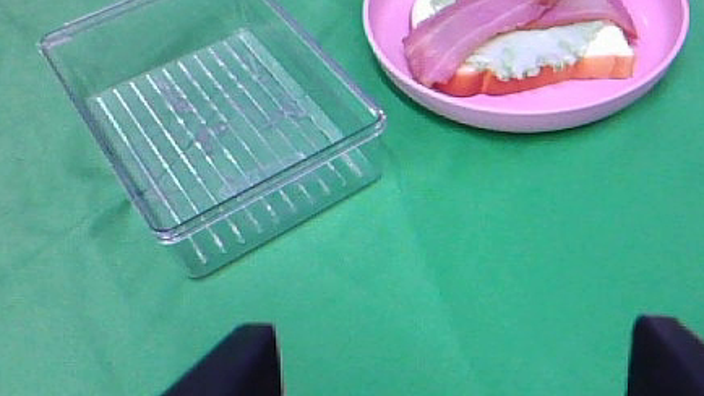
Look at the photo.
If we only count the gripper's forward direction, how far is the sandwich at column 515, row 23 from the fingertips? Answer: Approximately 16.0 in.
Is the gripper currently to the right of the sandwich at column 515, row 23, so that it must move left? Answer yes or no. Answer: no
